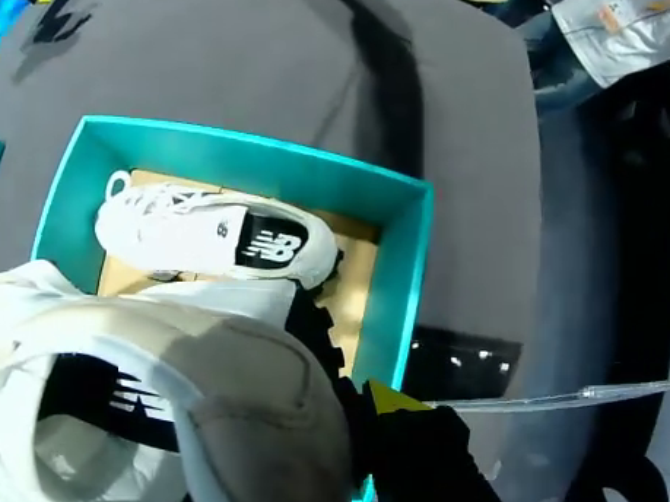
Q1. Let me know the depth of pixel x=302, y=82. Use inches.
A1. It's 16.4 inches away.

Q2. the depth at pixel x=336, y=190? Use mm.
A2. About 310 millimetres from the camera.

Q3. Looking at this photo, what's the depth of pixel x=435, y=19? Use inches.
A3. The camera is 19.2 inches from pixel x=435, y=19.

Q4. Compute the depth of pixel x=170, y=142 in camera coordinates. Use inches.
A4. Estimated at 10.4 inches.

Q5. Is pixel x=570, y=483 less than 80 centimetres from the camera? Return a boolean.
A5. False

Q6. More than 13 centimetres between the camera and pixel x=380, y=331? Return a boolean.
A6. True

